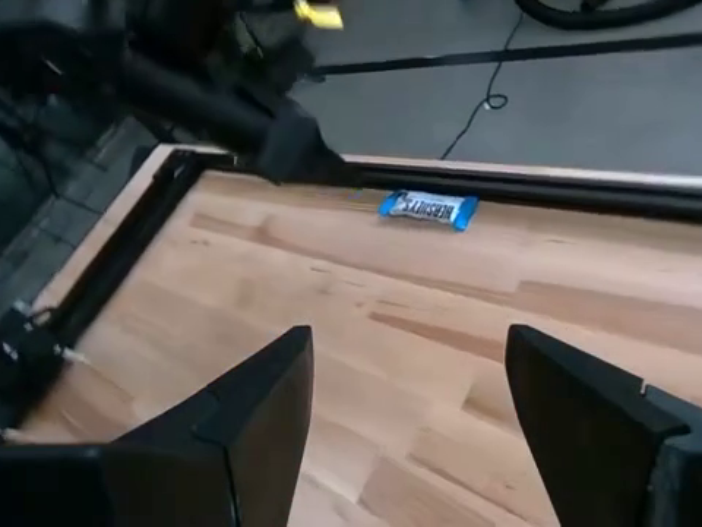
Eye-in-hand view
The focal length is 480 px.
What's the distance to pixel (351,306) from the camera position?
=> 44.1 centimeters
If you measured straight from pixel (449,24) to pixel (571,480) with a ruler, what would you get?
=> 249.1 centimeters
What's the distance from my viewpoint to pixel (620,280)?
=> 33.0 centimeters
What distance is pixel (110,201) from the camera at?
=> 288.4 centimeters
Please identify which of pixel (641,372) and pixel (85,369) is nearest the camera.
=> pixel (641,372)
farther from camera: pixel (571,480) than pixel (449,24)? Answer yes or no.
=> no
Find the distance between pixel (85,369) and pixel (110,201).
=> 259.6 centimeters
